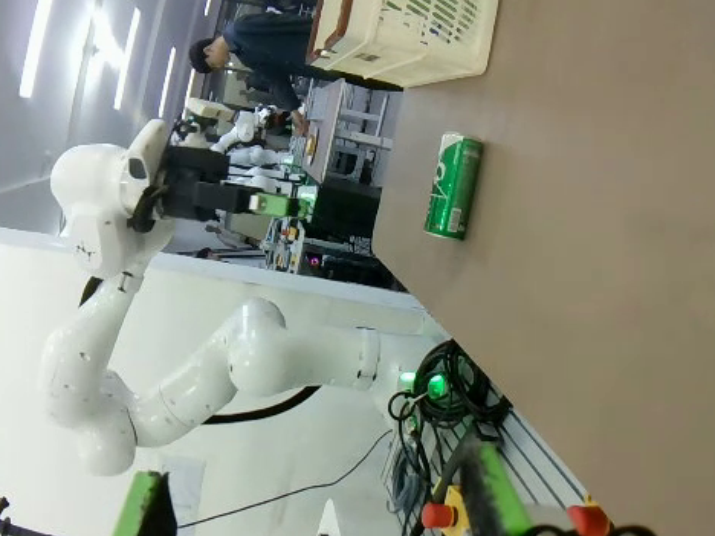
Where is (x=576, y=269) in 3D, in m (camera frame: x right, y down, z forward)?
(0.195, -0.001, 0.464)

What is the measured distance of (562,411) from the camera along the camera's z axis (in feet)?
1.45

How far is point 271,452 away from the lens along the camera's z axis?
6.406 ft

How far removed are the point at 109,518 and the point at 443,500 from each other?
170.2 centimetres

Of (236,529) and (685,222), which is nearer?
(685,222)

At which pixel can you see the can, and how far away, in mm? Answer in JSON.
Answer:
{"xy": [454, 185], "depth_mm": 677}

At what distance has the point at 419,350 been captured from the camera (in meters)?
1.01

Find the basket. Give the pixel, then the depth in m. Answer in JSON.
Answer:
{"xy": [422, 0], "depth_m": 0.660}

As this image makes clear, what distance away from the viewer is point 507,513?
4.40 inches

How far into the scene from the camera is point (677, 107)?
1.179 feet

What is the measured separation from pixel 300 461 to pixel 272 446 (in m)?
0.13

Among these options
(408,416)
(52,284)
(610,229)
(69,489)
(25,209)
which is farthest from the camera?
(25,209)

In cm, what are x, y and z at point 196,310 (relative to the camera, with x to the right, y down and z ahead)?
(-53.8, 13.9, 178.4)

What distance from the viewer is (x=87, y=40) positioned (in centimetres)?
328.2

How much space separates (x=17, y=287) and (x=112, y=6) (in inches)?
110.42

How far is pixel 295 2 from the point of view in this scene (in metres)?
7.34

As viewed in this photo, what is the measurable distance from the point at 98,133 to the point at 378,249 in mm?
3608

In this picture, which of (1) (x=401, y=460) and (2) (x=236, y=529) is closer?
(1) (x=401, y=460)

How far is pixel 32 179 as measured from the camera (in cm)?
290.4
